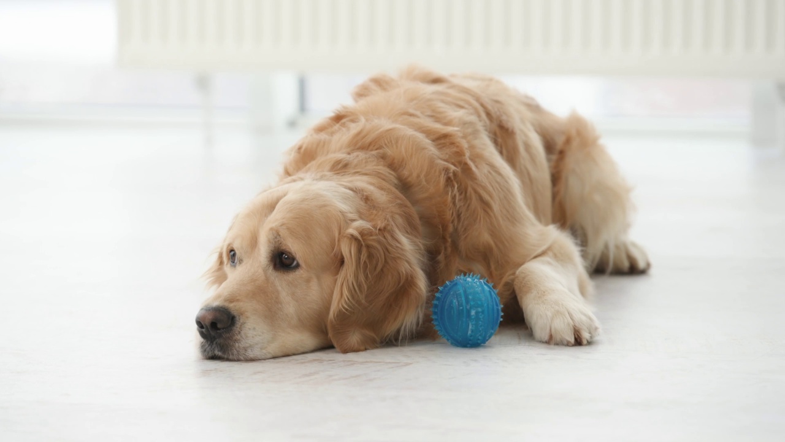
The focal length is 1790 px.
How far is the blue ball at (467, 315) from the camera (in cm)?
192.4
